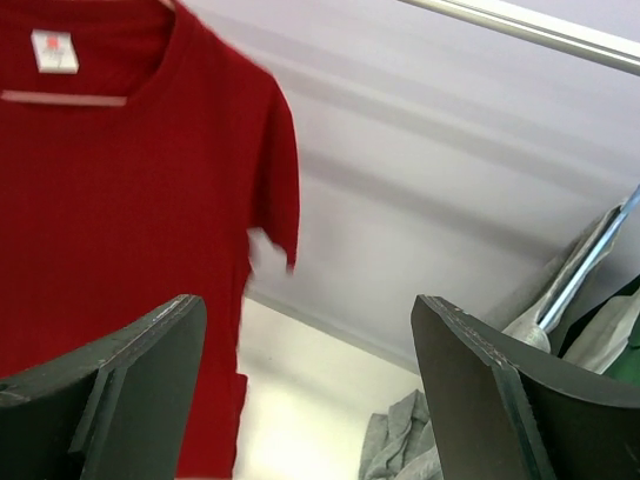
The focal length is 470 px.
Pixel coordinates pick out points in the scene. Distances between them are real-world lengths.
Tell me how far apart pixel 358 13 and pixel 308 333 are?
0.465 meters

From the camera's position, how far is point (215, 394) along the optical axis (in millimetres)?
518

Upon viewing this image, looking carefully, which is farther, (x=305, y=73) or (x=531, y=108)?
(x=305, y=73)

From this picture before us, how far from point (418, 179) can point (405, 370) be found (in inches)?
12.24

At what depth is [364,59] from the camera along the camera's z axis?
0.549 m

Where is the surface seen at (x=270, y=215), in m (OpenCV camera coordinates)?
(-0.057, -0.028, 0.532)

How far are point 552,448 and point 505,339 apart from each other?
3.6cm

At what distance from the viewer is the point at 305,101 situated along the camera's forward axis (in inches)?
23.63

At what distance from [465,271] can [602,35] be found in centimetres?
40.0

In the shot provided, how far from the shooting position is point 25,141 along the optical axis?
1.116 feet

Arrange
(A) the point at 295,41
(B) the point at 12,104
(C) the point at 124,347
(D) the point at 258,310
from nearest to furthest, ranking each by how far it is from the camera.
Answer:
(C) the point at 124,347, (B) the point at 12,104, (A) the point at 295,41, (D) the point at 258,310

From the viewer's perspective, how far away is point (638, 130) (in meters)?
0.497

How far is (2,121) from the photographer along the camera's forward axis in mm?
327

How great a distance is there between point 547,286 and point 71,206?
0.546m

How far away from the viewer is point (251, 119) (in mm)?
448

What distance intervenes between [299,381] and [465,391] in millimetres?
594

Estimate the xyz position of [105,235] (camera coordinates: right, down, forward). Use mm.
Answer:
(-189, -4, 401)

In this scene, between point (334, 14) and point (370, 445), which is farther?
point (370, 445)

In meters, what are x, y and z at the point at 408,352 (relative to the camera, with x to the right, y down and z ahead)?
(0.145, 0.183, 0.760)

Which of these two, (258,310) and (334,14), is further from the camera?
(258,310)

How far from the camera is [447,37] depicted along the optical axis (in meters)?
0.508

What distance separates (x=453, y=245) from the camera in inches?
25.12

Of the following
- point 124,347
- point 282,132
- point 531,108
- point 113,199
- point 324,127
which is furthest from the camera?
point 324,127
